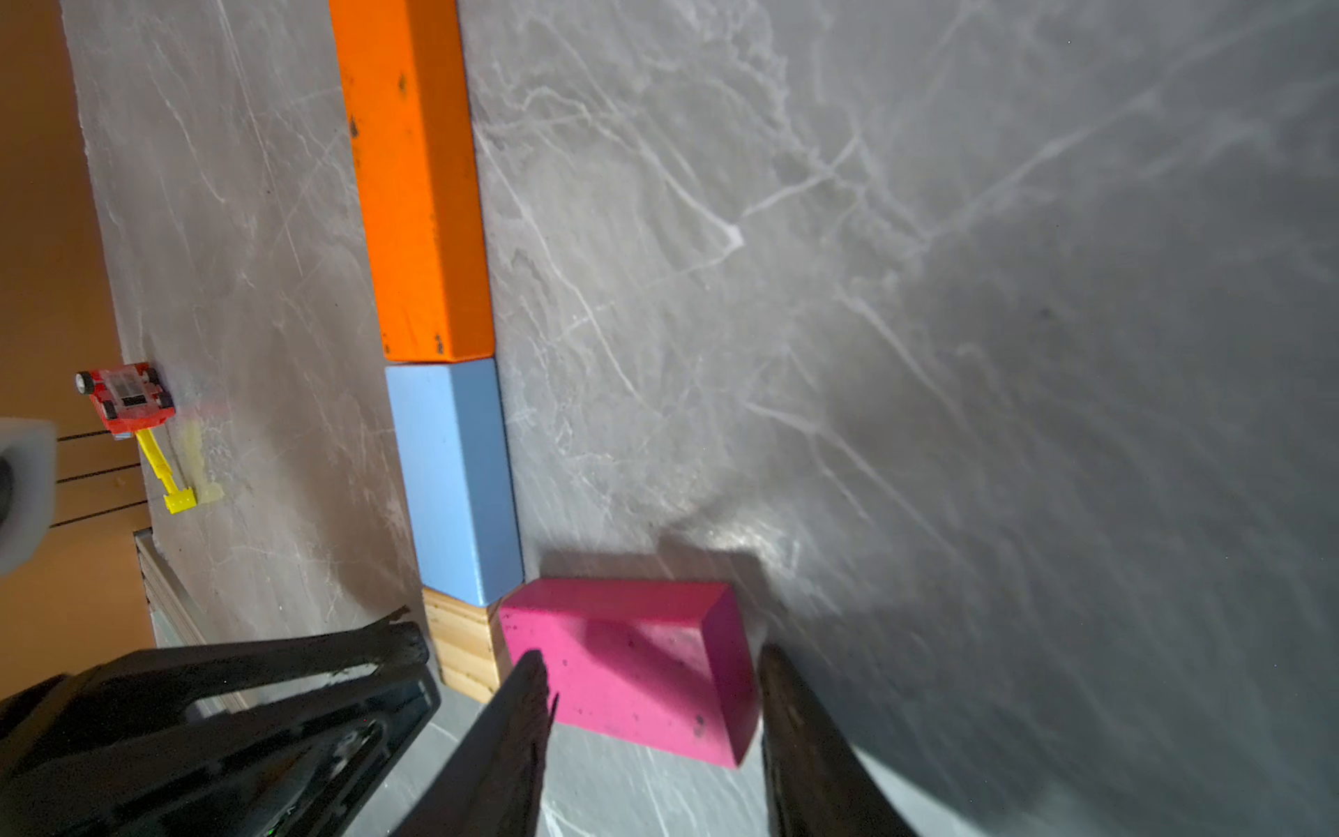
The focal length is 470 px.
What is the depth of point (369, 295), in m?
0.150
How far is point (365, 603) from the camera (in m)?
0.195
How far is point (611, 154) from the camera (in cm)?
9.4
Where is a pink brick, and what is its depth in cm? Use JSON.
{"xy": [637, 667], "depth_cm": 9.7}
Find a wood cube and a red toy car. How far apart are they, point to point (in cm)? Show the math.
Wood cube: pixel (464, 646), depth ≈ 13.1 cm
Red toy car: pixel (126, 395), depth ≈ 27.8 cm
Gap in the image plane ≈ 27.0 cm
Depth gap = 27.8 - 13.1 = 14.7 cm
Distance = √(gap in the image plane² + depth gap²) = √(27.0² + 14.7²) = 30.7 cm
